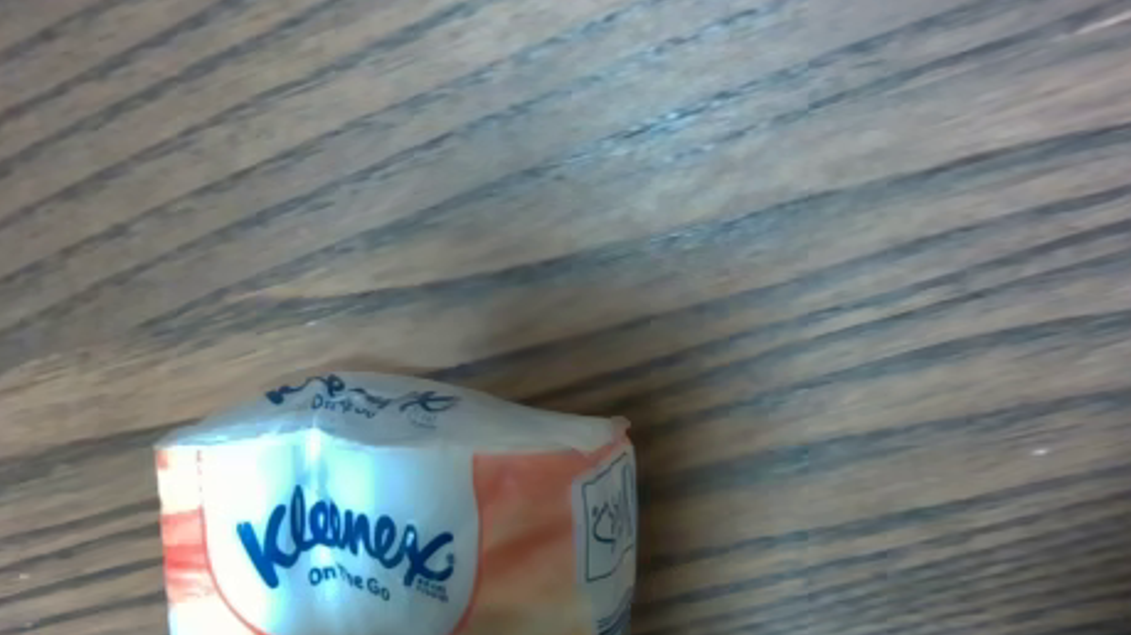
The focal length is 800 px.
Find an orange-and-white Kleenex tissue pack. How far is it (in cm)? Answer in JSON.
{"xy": [402, 510], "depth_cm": 8.2}
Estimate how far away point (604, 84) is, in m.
0.10
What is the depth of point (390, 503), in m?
0.08
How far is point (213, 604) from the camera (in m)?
0.09
